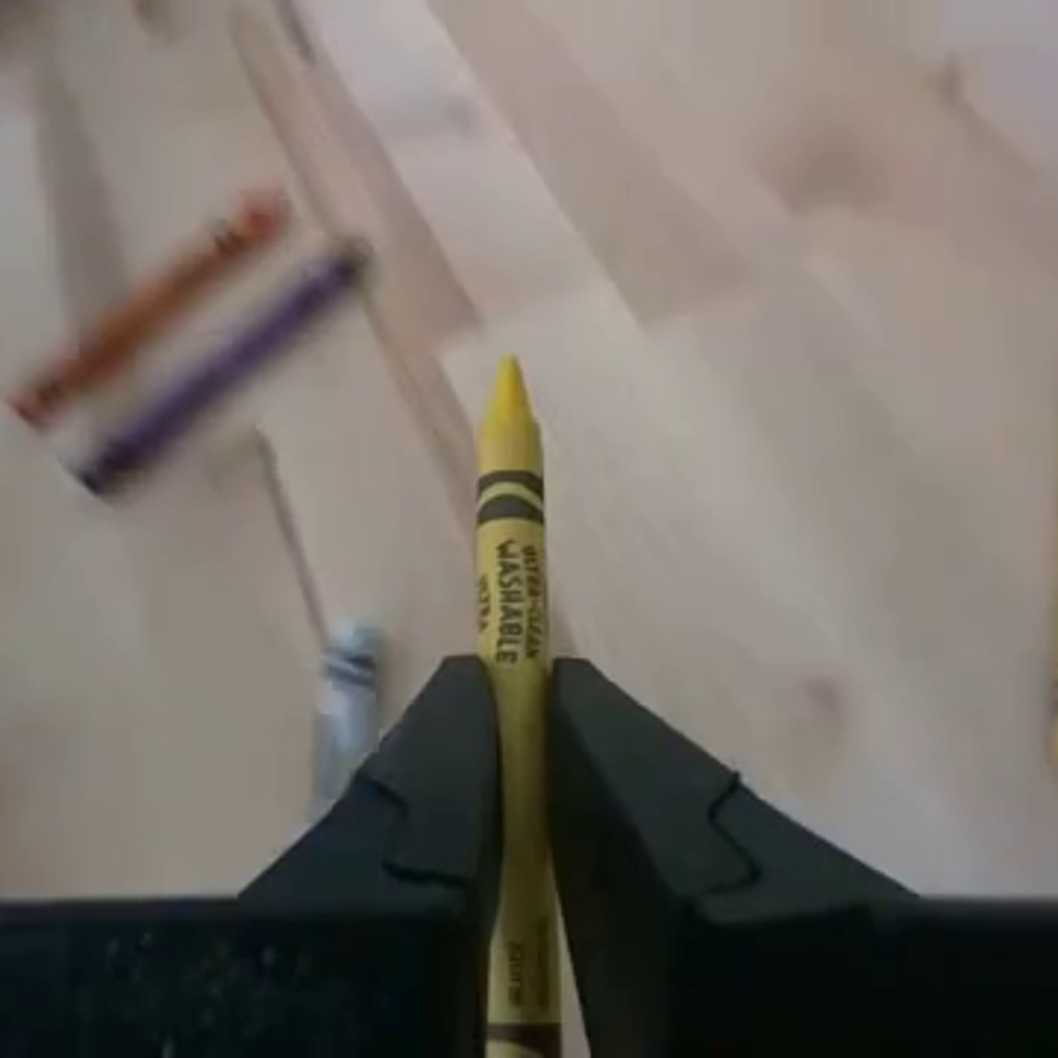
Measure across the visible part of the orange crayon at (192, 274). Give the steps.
True size ~ 9.2 cm
Opposite edges: (23, 419), (285, 196)
Apparent size = sqrt((285 - 23)**2 + (419 - 196)**2) = 344 px
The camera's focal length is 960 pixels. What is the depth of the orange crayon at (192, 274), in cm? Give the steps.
Distance = focal length * true size / apparent size = 960 * 9.2 / 344 = 25.7 cm
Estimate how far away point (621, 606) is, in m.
0.18
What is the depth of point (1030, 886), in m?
0.14
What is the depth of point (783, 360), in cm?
19.6
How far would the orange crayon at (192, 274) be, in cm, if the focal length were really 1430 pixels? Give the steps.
Distance = focal length * true size / apparent size = 1430 * 9.2 / 344 = 38.2 cm
